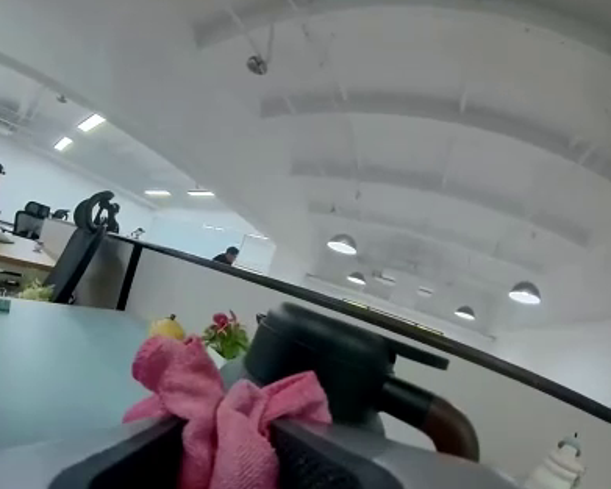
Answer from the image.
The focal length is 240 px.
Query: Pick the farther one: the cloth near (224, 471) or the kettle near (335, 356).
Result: the kettle
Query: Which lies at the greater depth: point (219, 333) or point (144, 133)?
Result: point (144, 133)
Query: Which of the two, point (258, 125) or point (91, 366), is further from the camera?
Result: point (258, 125)
